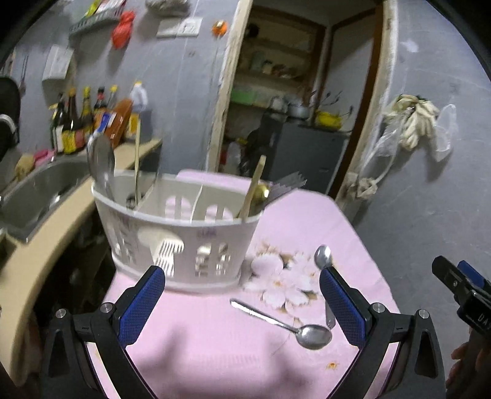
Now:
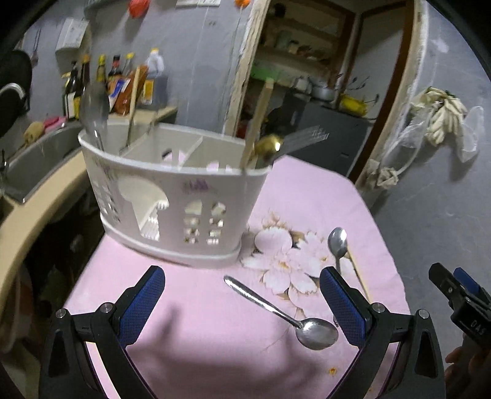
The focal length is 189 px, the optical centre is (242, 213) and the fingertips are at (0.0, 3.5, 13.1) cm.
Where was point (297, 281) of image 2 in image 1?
[291, 296]
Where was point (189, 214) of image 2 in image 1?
[200, 254]
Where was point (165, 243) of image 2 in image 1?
[179, 278]
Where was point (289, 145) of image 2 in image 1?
[274, 192]
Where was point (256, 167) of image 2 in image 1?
[251, 213]
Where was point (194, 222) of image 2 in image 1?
[203, 259]
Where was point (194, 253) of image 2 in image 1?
[203, 283]
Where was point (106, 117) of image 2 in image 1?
[113, 169]
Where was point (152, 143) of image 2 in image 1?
[157, 191]
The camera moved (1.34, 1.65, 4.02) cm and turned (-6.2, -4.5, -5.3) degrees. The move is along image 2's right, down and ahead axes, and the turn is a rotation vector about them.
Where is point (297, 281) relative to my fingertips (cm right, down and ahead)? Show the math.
Same point in image 1: (291, 296)
Lens distortion: small
With the camera's turn undone = (291, 296) rotated by (6.2, 4.5, 5.3) degrees = (298, 279)
Parallax in y = 279 − 281 = -2 px, too small to triangulate
Depth ≈ 21.0 cm
Right of the camera ≈ 6.5 cm
Down from the camera ≈ 8.1 cm
From the fingertips = (right, down, depth) − fingertips = (6.5, 8.1, 21.0) − (0.0, 3.5, 13.1) = (6.5, 4.6, 7.9) cm
Is that point where the fingertips would close? no
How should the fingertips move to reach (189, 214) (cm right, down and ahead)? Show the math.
Same point in image 1: (200, 254)
Lens distortion: small
With the camera's turn undone = (200, 254) rotated by (6.2, 4.5, 5.3) degrees = (213, 229)
Parallax in x = 213 − 189 = 24 px
Pixels from centre = 213 − 242 = -29 px
Depth = (focal length × move right − pixels from centre × move ahead) / parallax = (189 × 1.34 − (-29) × 4.02) / 24 = (253.26 − (-116.58)) / 24 = 369.84 / 24 = 15.4 cm
Right of the camera = (x − centre x) × depth / focal length = (189 − 242) × 15.4 / 189 = -4.3 cm
Down from the camera = (y − centre y) × depth / focal length = (214 − 213) × 15.4 / 189 = 0.1 cm
From the fingertips = (right, down, depth) − fingertips = (-4.3, 0.1, 15.4) − (0.0, 3.5, 13.1) = (-4.3, -3.4, 2.3) cm
Is that point where the fingertips would close? no
